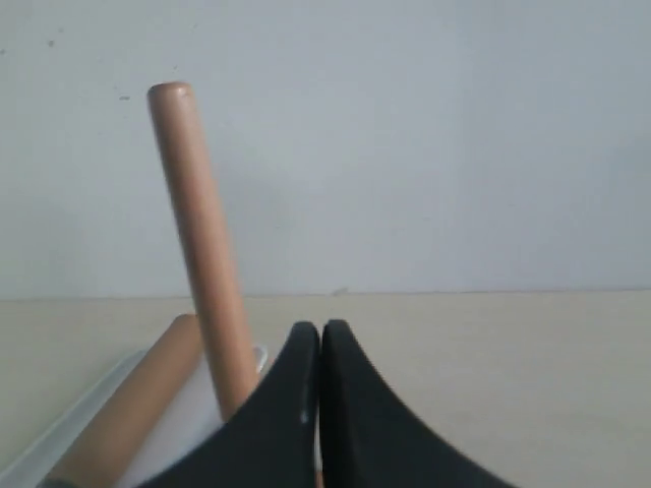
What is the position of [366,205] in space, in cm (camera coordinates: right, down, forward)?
(5.7, -2.3, 67.3)

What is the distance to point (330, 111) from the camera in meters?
0.643

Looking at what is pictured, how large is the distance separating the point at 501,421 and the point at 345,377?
0.400m

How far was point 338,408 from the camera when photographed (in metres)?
0.083

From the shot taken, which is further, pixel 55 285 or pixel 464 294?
pixel 55 285

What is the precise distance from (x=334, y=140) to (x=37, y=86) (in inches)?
18.59

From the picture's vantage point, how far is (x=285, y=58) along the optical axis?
2.090 feet

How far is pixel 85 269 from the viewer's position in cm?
86.2

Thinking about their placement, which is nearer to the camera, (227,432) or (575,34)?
(227,432)

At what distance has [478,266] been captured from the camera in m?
0.656

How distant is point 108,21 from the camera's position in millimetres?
694

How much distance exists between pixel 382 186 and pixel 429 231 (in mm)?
85

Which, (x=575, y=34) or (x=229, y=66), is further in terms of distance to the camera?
(x=229, y=66)

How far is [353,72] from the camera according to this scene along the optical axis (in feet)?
2.024

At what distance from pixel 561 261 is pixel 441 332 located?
0.593 ft

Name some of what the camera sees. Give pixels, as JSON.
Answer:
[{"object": "pole", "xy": [198, 234]}]

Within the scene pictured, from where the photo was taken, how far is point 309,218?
0.704 m

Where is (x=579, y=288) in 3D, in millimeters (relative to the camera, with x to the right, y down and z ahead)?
(317, 81, 627)
